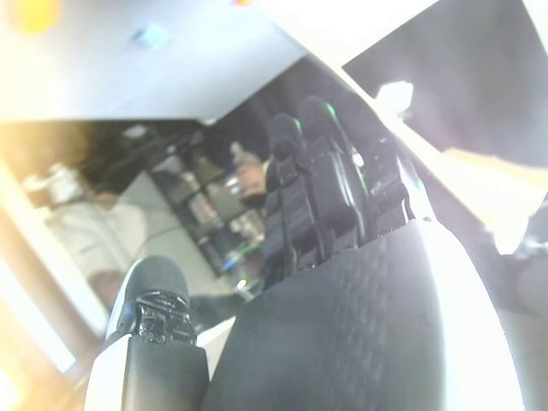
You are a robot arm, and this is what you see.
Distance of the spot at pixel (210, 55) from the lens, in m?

0.466 meters

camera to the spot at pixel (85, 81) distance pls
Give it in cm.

35.4 centimeters

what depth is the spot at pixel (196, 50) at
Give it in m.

0.429 meters

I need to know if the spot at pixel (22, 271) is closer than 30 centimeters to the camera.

No

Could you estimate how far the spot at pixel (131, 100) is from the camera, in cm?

46.1 centimeters

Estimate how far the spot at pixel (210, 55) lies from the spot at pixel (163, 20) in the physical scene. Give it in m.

0.142 meters

